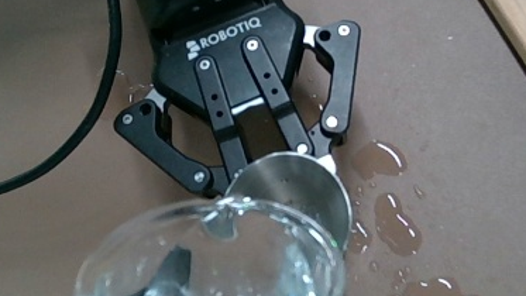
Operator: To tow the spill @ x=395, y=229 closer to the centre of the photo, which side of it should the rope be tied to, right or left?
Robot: Left.
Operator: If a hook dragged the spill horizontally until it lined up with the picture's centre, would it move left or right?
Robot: Left.
